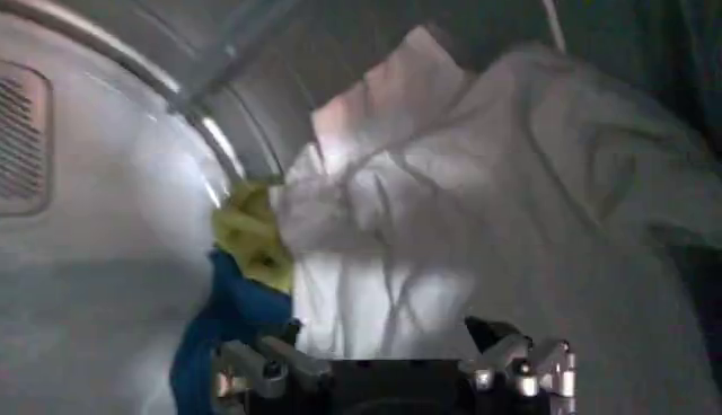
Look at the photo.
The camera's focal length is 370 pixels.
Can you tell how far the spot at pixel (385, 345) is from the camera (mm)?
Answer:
247
